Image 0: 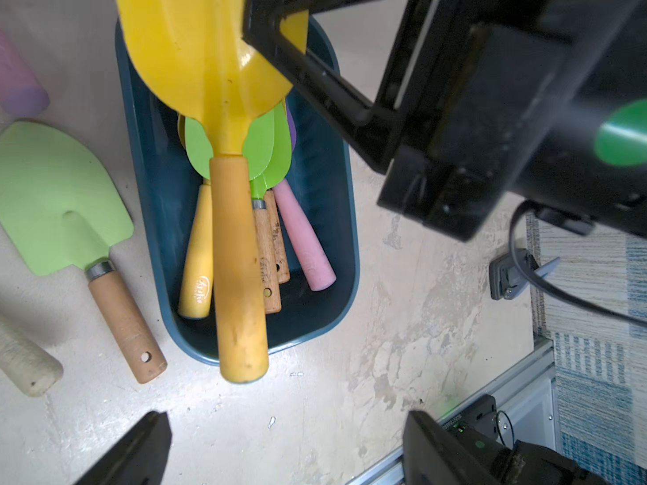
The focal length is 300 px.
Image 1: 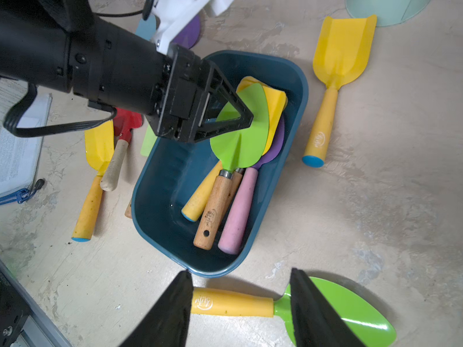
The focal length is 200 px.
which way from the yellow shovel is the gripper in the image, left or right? left
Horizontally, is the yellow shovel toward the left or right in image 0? left
